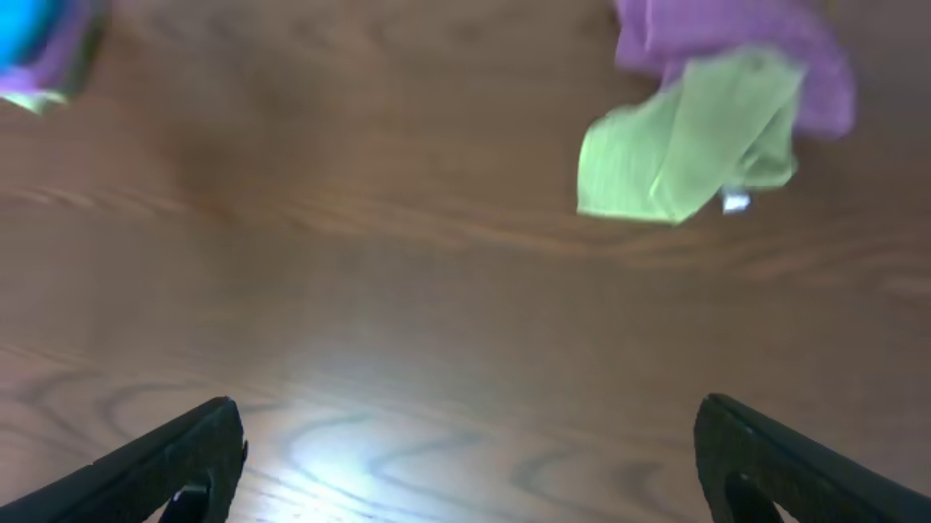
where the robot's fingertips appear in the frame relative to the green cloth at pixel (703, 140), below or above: Below.
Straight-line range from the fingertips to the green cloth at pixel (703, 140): 41.1 centimetres.
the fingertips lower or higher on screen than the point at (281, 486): Higher.
